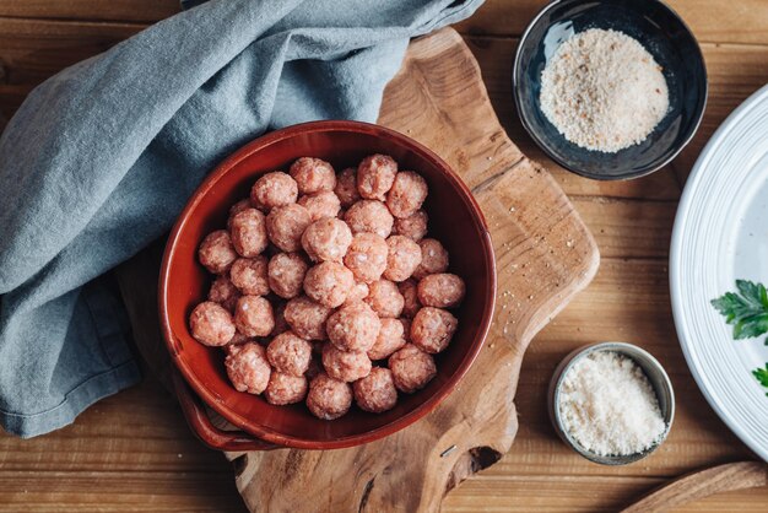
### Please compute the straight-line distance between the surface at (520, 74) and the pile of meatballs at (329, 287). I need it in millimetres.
Roughly 209 millimetres.

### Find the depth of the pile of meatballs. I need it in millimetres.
Roughly 559 millimetres.

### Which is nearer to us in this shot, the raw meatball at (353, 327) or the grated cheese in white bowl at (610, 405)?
The raw meatball.

